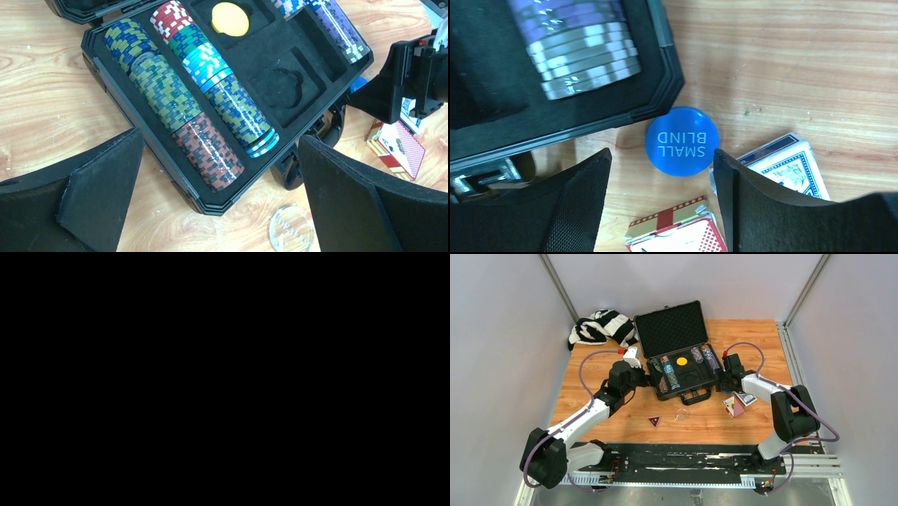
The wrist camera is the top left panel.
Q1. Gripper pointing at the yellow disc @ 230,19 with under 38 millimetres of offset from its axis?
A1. no

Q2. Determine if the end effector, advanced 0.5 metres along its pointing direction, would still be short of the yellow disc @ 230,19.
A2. no

